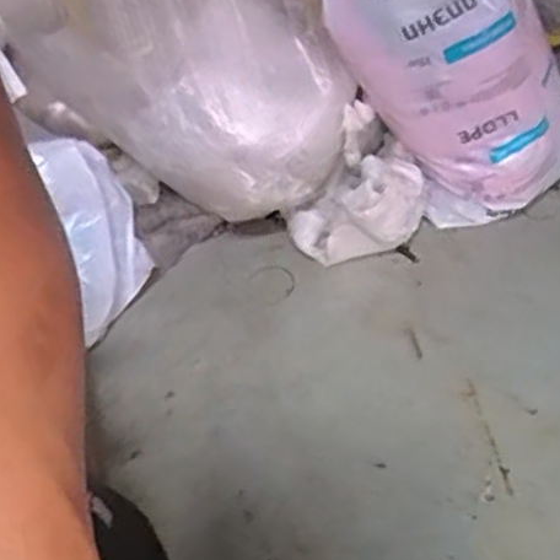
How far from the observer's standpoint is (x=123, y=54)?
148.5 cm

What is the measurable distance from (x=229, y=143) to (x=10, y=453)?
122.0 cm

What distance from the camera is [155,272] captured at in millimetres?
1810

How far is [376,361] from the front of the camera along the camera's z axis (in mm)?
1593

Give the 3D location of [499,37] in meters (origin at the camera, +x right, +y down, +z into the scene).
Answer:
(0.384, -0.422, 1.444)

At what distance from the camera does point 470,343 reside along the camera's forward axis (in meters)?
1.552

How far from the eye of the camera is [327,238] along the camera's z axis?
172.1 cm

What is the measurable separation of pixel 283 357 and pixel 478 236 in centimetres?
49.1

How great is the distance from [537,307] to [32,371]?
131.6 cm

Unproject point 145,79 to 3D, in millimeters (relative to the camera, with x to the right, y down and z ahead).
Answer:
(-222, -337, 1492)

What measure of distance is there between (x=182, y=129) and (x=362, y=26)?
14.47 inches

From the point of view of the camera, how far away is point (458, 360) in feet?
5.035

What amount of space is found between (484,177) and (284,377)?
565mm

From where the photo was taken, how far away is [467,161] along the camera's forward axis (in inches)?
64.47

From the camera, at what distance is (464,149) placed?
5.311ft

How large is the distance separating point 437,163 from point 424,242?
168 millimetres

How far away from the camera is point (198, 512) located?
4.688 ft

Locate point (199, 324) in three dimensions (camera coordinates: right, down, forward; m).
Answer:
(-0.160, 0.095, 1.740)
